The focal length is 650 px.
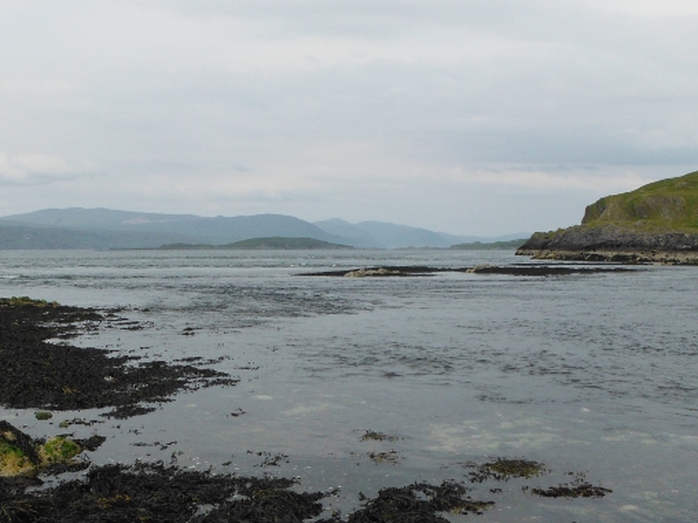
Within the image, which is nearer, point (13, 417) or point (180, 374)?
point (13, 417)

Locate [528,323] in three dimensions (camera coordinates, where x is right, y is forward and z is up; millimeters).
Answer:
(12412, 45896, -4318)

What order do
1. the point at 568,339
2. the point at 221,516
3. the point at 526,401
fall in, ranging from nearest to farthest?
1. the point at 221,516
2. the point at 526,401
3. the point at 568,339

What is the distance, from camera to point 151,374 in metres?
26.1

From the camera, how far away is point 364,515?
12.0 m

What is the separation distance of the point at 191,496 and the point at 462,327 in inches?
1280

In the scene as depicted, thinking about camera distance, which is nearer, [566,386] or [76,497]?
[76,497]

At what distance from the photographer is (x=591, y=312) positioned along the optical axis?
52851 mm

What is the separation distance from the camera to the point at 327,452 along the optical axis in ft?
53.6

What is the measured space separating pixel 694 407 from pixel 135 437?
17.6 meters

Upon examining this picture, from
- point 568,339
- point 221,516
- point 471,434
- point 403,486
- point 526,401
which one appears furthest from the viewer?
point 568,339

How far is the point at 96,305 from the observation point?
5966 cm

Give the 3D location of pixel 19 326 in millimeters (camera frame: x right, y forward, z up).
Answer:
(-20922, 40623, -4128)

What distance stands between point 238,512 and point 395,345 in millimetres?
24266

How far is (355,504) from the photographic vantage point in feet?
42.6

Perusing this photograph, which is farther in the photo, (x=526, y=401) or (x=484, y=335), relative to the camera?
(x=484, y=335)

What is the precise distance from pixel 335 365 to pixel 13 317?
91.5ft

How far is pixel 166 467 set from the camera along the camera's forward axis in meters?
14.9

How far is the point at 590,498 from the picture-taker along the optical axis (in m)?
13.6

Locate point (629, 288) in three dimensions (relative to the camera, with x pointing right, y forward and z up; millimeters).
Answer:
(32678, 77538, -3243)

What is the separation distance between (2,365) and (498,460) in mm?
21089

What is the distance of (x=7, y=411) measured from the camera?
66.2 feet

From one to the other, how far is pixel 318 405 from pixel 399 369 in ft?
24.8
